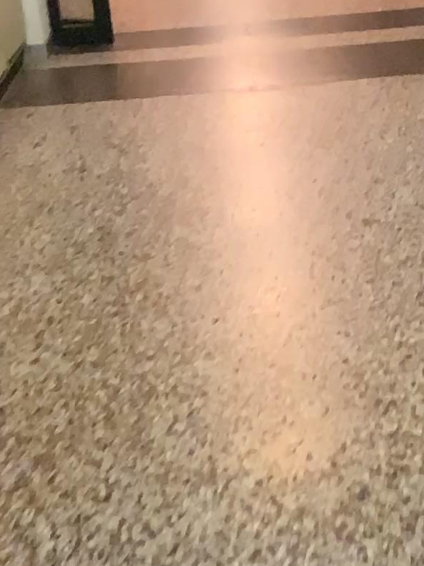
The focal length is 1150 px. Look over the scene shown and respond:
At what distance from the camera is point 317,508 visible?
2.32 meters

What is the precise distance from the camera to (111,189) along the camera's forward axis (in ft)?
14.0

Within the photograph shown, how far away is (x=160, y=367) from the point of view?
2.95 m

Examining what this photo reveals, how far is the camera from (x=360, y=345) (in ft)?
9.69

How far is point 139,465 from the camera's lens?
99.7 inches

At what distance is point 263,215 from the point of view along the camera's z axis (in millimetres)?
3892

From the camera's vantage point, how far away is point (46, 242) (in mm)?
3829

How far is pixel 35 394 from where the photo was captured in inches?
113
